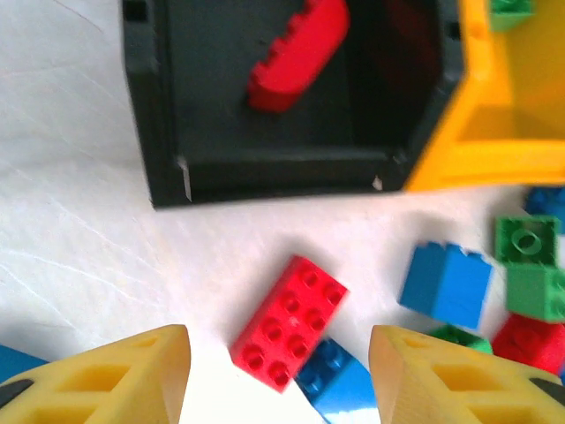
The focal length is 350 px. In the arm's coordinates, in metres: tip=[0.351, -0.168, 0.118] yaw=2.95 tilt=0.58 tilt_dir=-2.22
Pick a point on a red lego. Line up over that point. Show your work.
Red lego: at (281, 336)
Going straight down, the gripper lands at: (228, 288)
Error right in the image ≈ 0.023 m
Error up in the image ≈ -0.021 m
Image right, in the arm's axes = (cos(yaw), sin(yaw)) = (cos(2.95), sin(2.95)) = (-0.982, 0.190)
Image up, in the arm's axes = (-sin(yaw), cos(yaw)) = (-0.190, -0.982)
Move = error right × image right + error up × image up = 0.023 × (-0.982, 0.190) + (-0.021) × (-0.190, -0.982) = (-0.019, 0.025) m
Target = tip + move = (0.351, -0.168) + (-0.019, 0.025) = (0.332, -0.143) m
Distance to move = √((-0.019)² + 0.025²) = 0.031 m
Lined up to begin with (within 0.02 m)? 0.031 ≥ 0.02, so no
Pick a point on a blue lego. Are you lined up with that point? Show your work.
Blue lego: at (446, 284)
Going straight down, the gripper lands at: (228, 288)
Error right in the image ≈ 0.113 m
Error up in the image ≈ 0.002 m
Image right, in the arm's axes = (cos(yaw), sin(yaw)) = (cos(2.95), sin(2.95)) = (-0.982, 0.190)
Image up, in the arm's axes = (-sin(yaw), cos(yaw)) = (-0.190, -0.982)
Move = error right × image right + error up × image up = 0.113 × (-0.982, 0.190) + 0.002 × (-0.190, -0.982) = (-0.111, 0.020) m
Target = tip + move = (0.351, -0.168) + (-0.111, 0.020) = (0.240, -0.148) m
Distance to move = √((-0.111)² + 0.020²) = 0.113 m
Lined up (within 0.02 m)? 0.113 ≥ 0.02, so no
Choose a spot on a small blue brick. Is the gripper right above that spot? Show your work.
Small blue brick: at (16, 362)
Going straight down, the gripper lands at: (228, 288)
Error right in the image ≈ -0.097 m
Error up in the image ≈ -0.028 m
Image right, in the arm's axes = (cos(yaw), sin(yaw)) = (cos(2.95), sin(2.95)) = (-0.982, 0.190)
Image up, in the arm's axes = (-sin(yaw), cos(yaw)) = (-0.190, -0.982)
Move = error right × image right + error up × image up = -0.097 × (-0.982, 0.190) + (-0.028) × (-0.190, -0.982) = (0.101, 0.009) m
Target = tip + move = (0.351, -0.168) + (0.101, 0.009) = (0.452, -0.159) m
Distance to move = √(0.101² + 0.009²) = 0.101 m
Lined up (within 0.02 m)? 0.101 ≥ 0.02, so no
